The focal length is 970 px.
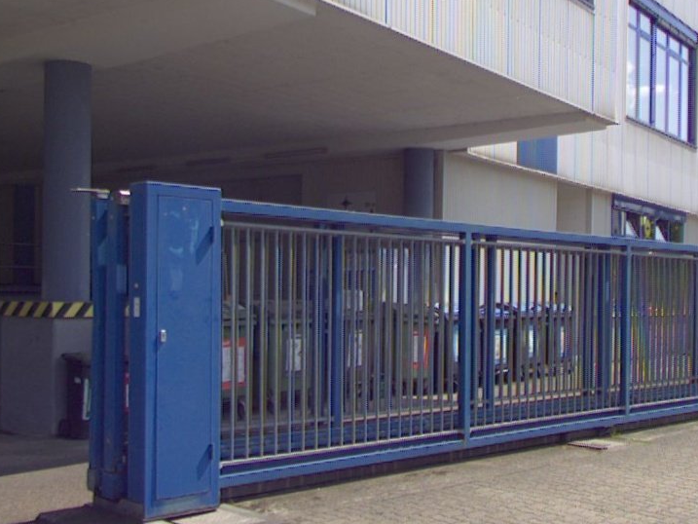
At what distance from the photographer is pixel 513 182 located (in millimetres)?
20308

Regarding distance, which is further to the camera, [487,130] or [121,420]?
[487,130]

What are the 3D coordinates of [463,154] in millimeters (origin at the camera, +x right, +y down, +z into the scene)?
(2190, -1960, 18635)

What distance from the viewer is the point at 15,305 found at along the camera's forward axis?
11064 millimetres

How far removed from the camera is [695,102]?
29.9m

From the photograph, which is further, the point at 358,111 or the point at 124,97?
the point at 358,111

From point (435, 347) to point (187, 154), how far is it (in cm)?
1364

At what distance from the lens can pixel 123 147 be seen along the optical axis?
1995 cm

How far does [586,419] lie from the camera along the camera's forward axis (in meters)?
9.74

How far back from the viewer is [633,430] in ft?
34.2

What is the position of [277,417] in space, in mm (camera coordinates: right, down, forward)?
(-544, 1145, 7351)

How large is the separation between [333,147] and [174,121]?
3243mm

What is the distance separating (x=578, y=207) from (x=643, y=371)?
13.9m

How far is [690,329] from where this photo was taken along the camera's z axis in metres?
11.4

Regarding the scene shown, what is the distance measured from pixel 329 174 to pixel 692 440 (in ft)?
36.2

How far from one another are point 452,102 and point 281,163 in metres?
5.74

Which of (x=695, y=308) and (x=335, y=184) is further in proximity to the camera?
(x=335, y=184)

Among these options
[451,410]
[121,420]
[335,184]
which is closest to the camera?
[121,420]

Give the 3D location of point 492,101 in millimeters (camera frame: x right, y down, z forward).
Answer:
(2210, -2371, 15146)

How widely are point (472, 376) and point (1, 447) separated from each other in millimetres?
4868

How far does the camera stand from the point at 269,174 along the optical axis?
20.5 m

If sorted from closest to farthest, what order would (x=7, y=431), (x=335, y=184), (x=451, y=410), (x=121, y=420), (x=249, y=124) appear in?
(x=121, y=420) → (x=451, y=410) → (x=7, y=431) → (x=249, y=124) → (x=335, y=184)

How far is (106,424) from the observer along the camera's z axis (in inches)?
248
